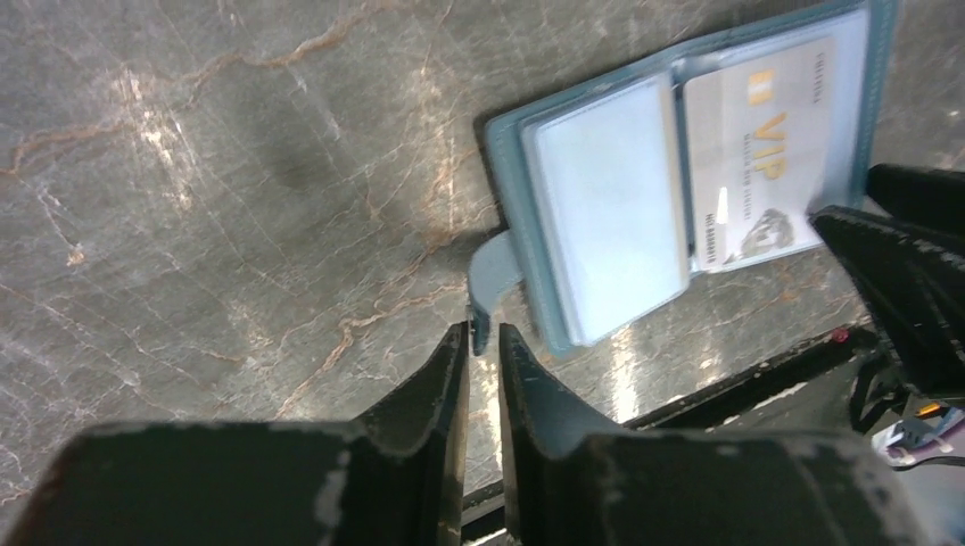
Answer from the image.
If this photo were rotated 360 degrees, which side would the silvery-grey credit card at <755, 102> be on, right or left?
right
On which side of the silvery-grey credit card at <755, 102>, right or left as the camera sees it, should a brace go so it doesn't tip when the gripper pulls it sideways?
left
